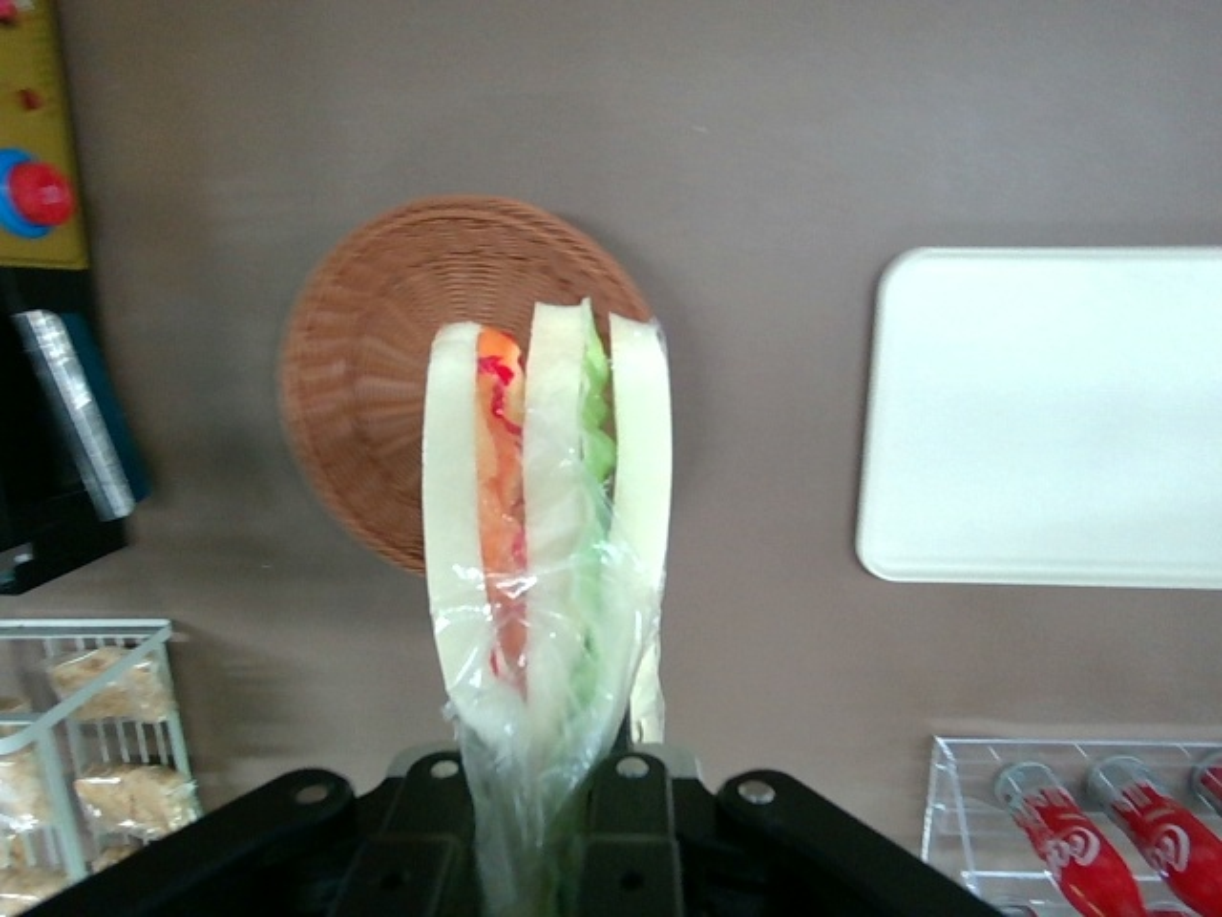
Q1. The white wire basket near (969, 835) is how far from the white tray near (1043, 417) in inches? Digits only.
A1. 15.6

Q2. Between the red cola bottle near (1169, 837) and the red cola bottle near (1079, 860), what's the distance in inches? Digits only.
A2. 2.8

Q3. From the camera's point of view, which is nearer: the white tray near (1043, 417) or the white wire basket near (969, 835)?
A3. white tray

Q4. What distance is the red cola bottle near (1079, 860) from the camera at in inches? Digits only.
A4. 22.3

